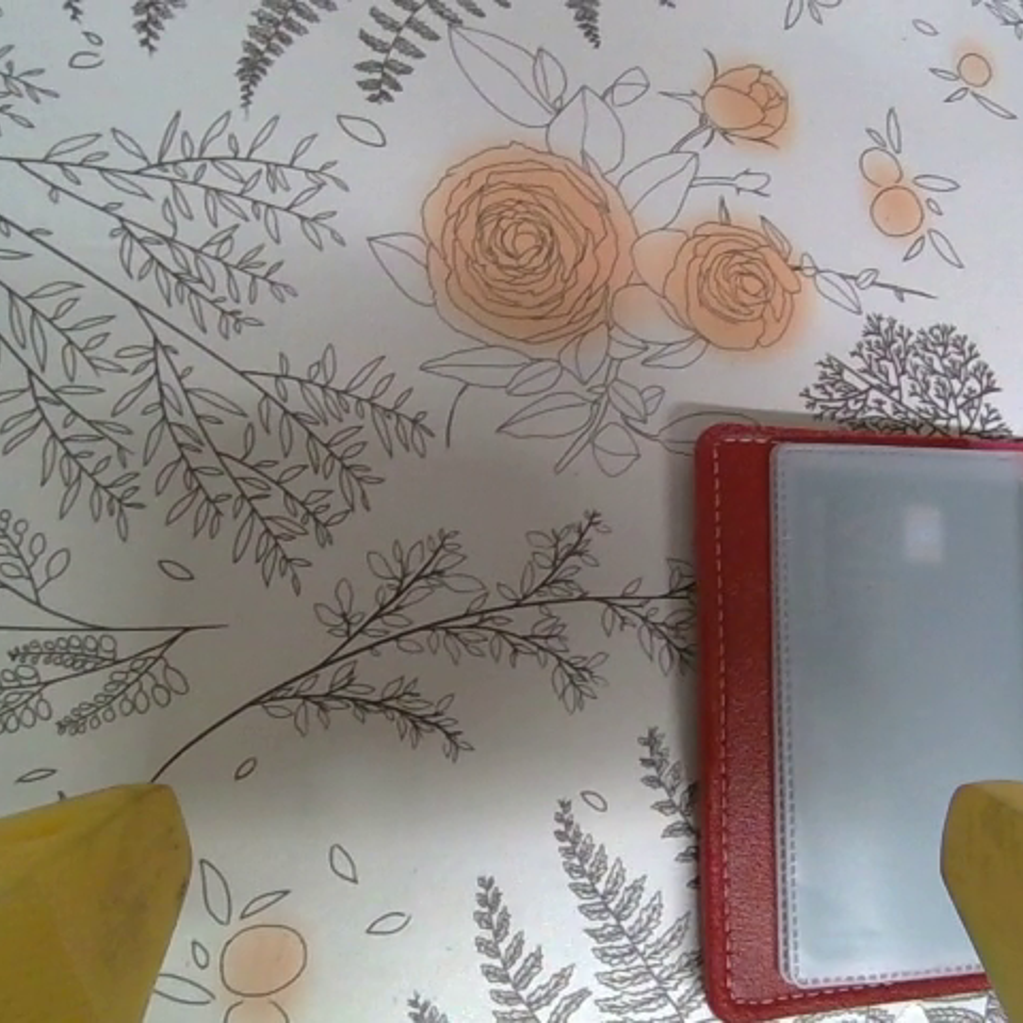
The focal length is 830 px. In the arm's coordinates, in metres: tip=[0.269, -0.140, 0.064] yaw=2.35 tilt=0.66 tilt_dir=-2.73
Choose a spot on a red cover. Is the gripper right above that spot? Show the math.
Red cover: pixel (747, 985)
Where the gripper would land: (517, 758)
Error right in the picture ~ 0.039 m
Error up in the picture ~ -0.040 m
Picture right, in the arm's axes = (cos(yaw), sin(yaw)) = (cos(2.35), sin(2.35)) = (-0.703, 0.711)
Picture up, in the arm's axes = (-sin(yaw), cos(yaw)) = (-0.711, -0.703)
Move = error right * picture right + error up * picture up = 0.039 * (-0.703, 0.711) + (-0.040) * (-0.711, -0.703) = (0.001, 0.056) m
Target = tip + move = (0.269, -0.140) + (0.001, 0.056) = (0.270, -0.084) m
Length of the move = sqrt(0.001**2 + 0.056**2) = 0.056 m
Lined up (within 0.02 m)? 0.056 >= 0.02, so no
